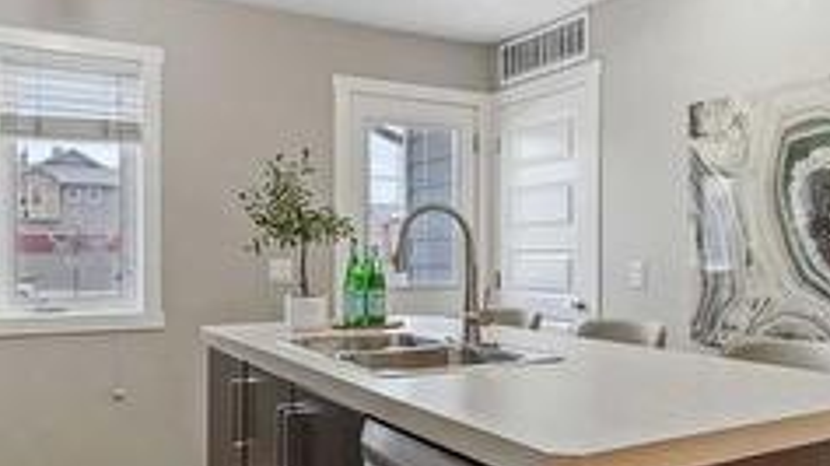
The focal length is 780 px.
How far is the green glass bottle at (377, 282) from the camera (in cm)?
262.9
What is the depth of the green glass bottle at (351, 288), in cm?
262.3
